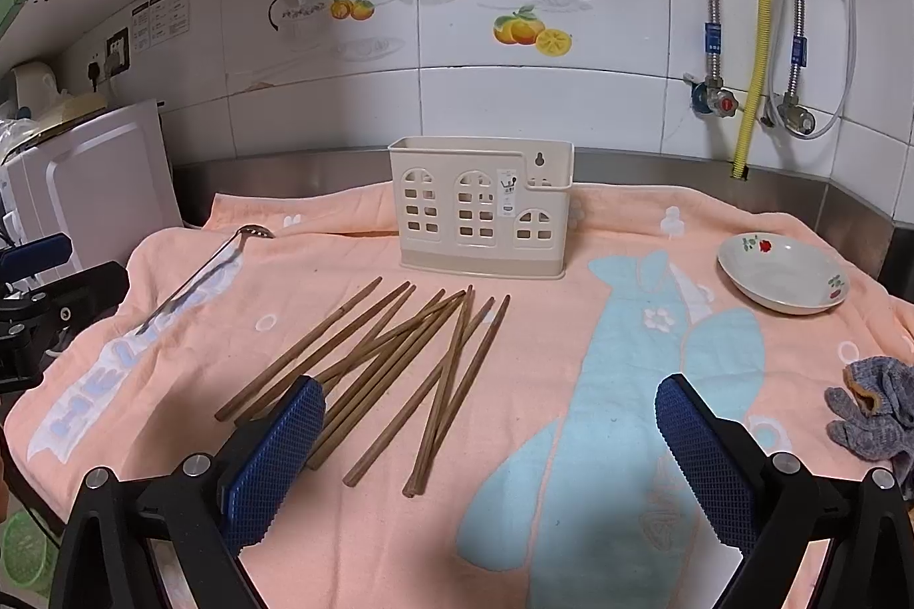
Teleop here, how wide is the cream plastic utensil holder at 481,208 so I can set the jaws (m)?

0.192m

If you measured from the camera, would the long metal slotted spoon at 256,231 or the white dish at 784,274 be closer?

The white dish

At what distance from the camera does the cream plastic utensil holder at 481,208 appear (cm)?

42.3cm

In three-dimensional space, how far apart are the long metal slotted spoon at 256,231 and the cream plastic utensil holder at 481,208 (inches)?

12.8in

